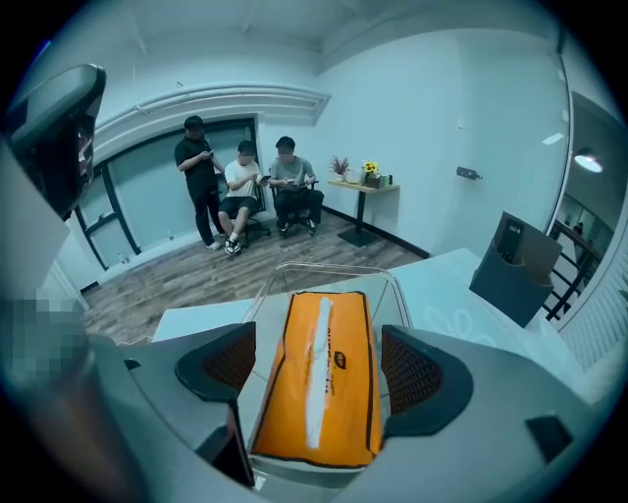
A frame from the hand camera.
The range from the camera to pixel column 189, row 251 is six feet.
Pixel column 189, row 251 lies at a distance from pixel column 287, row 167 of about six feet.
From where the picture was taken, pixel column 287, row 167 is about five feet away.
